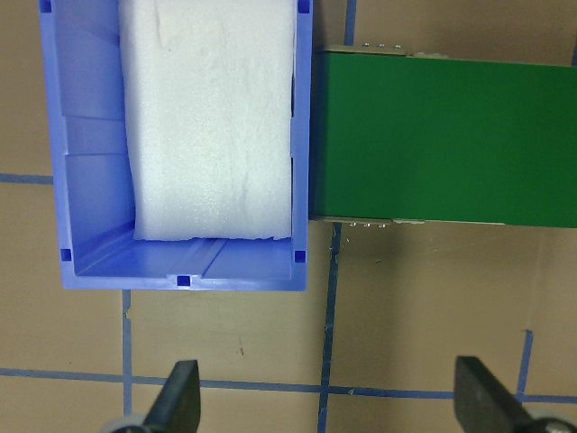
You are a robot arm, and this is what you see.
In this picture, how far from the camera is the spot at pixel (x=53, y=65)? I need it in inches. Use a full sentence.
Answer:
The camera is separated from the spot at pixel (x=53, y=65) by 12.4 in.
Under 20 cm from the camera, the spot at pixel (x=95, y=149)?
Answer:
No
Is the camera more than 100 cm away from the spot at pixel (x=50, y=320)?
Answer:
No
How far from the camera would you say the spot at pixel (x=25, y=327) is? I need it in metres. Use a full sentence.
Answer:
The spot at pixel (x=25, y=327) lies at roughly 0.500 m from the camera.
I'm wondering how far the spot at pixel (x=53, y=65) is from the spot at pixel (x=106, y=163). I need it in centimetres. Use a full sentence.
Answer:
The straight-line distance between the spot at pixel (x=106, y=163) and the spot at pixel (x=53, y=65) is 10.2 cm.
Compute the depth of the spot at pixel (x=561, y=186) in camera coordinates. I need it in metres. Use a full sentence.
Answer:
The distance from the camera to the spot at pixel (x=561, y=186) is 0.395 m.
